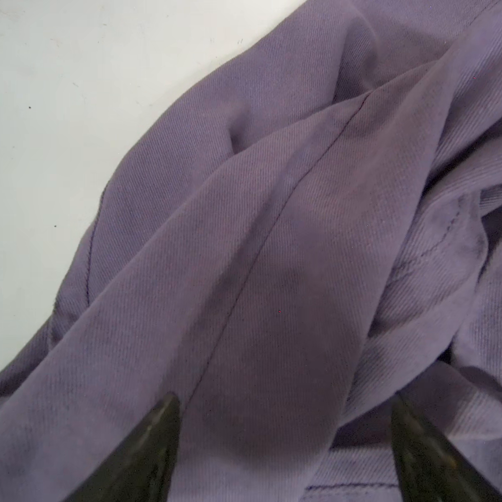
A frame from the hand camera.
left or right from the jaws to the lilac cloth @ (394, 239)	right
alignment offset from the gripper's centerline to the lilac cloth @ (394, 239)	right 41 mm; up 43 mm
